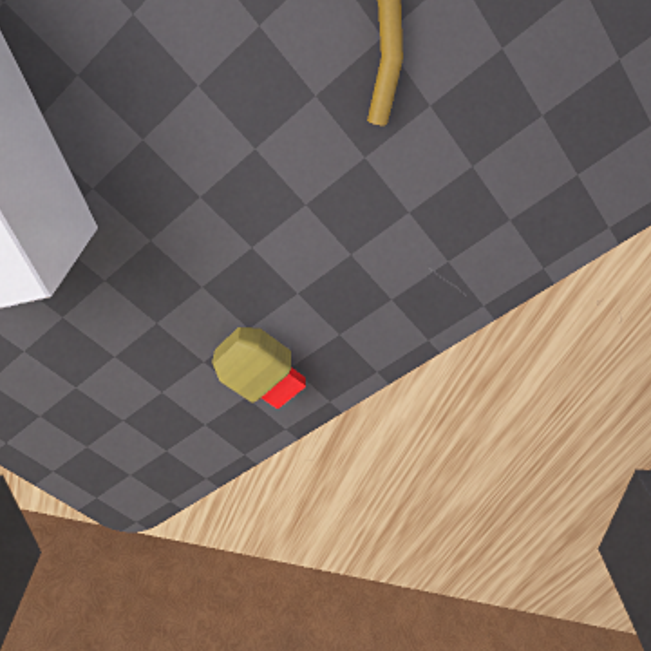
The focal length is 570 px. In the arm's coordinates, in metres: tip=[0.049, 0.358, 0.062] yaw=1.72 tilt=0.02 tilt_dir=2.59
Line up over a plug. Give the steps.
Plug: at (257, 367)
Going straight down, the gripper lands at: (308, 236)
Offset right in the image ≈ -0.017 m
Offset up in the image ≈ -0.041 m
Image right, in the arm's axes = (cos(yaw), sin(yaw)) = (cos(1.72), sin(1.72)) = (-0.149, 0.989)
Image up, in the arm's axes = (-sin(yaw), cos(yaw)) = (-0.989, -0.149)
Move = offset right * image right + offset up * image up = -0.017 * (-0.149, 0.989) + (-0.041) * (-0.989, -0.149) = (0.043, -0.011) m
New position = tip + move = (0.049, 0.358) + (0.043, -0.011) = (0.092, 0.347) m
Distance to move = sqrt(0.043^2 + (-0.011)^2) = 0.044 m
Lined up before the move (within 0.02 m)? 0.044 >= 0.02, so no
